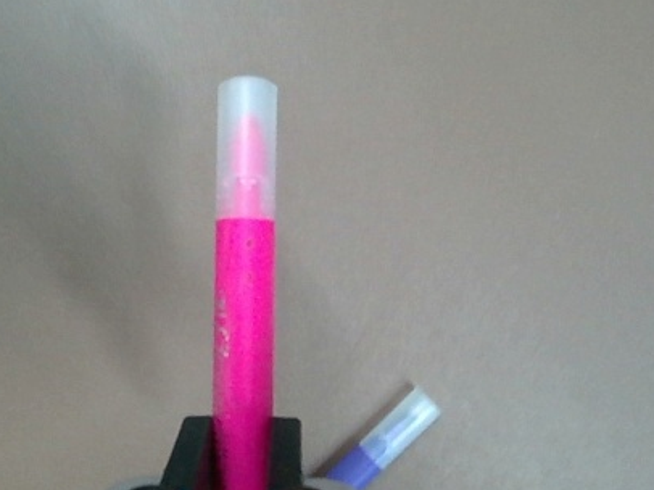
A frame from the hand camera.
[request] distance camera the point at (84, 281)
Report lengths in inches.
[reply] About 10 in.
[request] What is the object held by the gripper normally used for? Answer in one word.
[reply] Coloring
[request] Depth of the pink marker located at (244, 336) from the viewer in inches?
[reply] It's about 6 in away.
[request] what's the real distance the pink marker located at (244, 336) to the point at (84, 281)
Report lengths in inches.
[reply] Just about 5 in.
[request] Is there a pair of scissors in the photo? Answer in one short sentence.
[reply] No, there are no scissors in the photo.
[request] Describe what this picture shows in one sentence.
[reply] A black gripper holds a bright pink marker with a translucent cap above a plain grayish-brown surface, where a purple marker with a similar cap lies.
